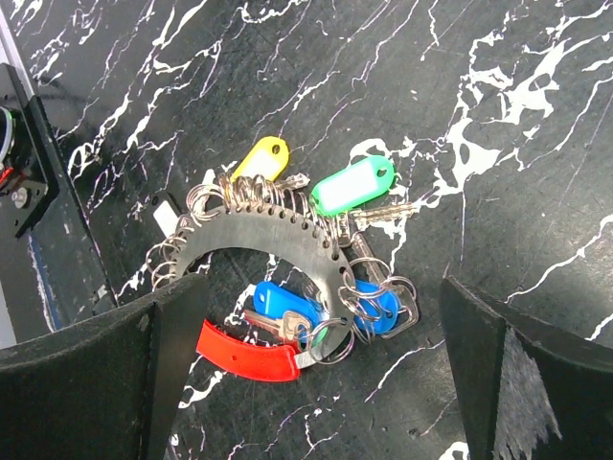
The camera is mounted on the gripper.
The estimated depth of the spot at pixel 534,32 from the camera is 176 millimetres.
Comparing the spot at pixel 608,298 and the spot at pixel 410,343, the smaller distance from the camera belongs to the spot at pixel 608,298.
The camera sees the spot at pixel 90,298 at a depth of 332 millimetres.
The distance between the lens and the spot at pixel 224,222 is 246 millimetres.
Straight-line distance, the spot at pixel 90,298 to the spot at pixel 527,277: 308 millimetres.
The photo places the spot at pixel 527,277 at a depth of 164 millimetres.
